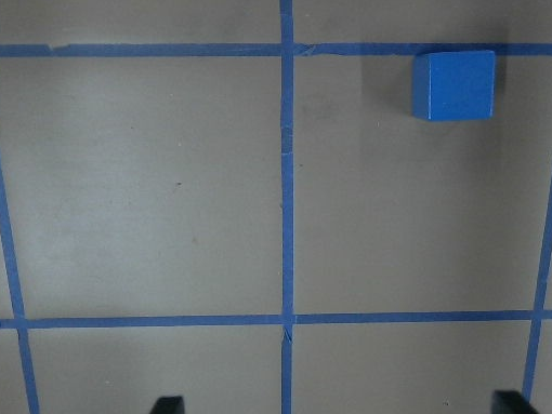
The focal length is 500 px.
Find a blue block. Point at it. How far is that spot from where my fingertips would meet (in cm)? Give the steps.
Where the fingertips would meet: at (334, 404), depth ≈ 16.0 cm
Blue block: at (452, 82), depth ≈ 37.2 cm
Forward = object depth - fingertip depth = 37.2 - 16.0 = 21.2 cm
Right of the fingertips ≈ 10.3 cm
Down from the fingertips ≈ -16.2 cm
Straight-line distance = √(forward² + right² + down²) = √(21.2² + 10.3² + (-16.2)²) = 28.6 cm
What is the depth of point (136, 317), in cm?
46.7
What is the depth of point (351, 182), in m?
0.440
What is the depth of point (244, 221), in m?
0.446
